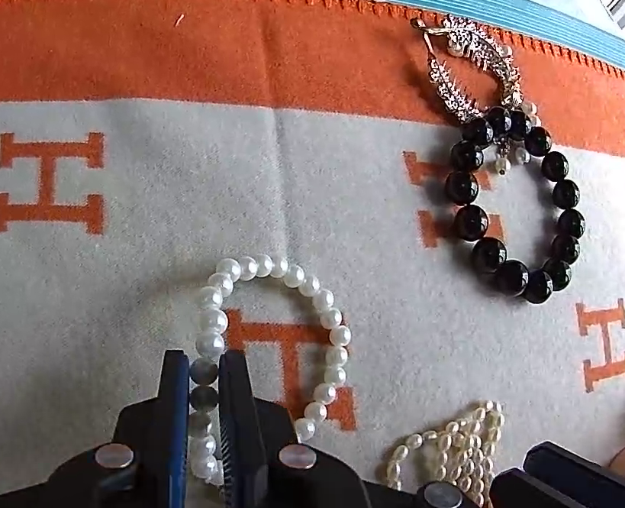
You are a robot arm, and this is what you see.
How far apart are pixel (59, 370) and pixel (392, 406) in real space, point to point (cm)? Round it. Best guess: 12 centimeters.
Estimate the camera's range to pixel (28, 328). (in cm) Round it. The depth is 14 centimeters.
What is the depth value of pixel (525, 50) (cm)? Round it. It's roughly 25 centimeters from the lens.
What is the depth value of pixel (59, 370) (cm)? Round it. Somewhere near 14 centimeters.
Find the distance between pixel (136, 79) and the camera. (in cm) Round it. I'd estimate 18 centimeters.
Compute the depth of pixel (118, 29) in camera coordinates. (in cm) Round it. That's 18 centimeters.
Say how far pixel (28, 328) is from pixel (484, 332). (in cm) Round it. Close to 18 centimeters.
